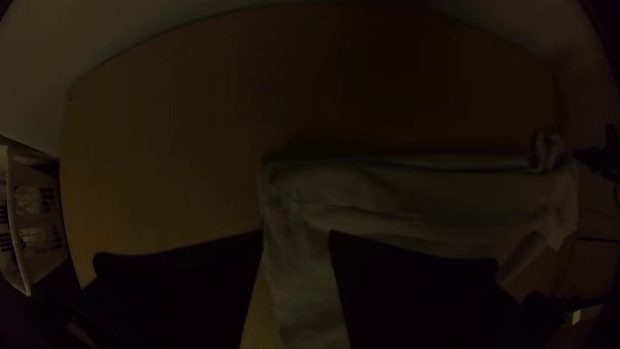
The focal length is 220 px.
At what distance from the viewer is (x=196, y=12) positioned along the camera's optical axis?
193mm

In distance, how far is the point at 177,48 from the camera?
19.7cm

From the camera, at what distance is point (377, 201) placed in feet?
0.610

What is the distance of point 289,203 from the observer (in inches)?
7.40

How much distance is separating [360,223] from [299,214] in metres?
0.053

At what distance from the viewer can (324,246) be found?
182 mm

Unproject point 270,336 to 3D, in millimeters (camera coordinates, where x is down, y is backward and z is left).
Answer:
(156, -177, 25)

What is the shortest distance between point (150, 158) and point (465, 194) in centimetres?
32.4

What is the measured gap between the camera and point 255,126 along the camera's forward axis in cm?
19.4

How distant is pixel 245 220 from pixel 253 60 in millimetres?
155

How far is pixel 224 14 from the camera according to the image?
0.202 metres

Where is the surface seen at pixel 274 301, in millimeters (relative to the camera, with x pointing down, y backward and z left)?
(113, -180, 20)

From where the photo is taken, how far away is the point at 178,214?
186mm

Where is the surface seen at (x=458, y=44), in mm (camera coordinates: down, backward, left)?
(-193, -214, -236)

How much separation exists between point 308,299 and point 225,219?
0.102m

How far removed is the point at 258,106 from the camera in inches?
7.69

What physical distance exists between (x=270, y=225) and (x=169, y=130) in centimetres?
13.4

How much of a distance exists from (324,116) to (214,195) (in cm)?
12.1
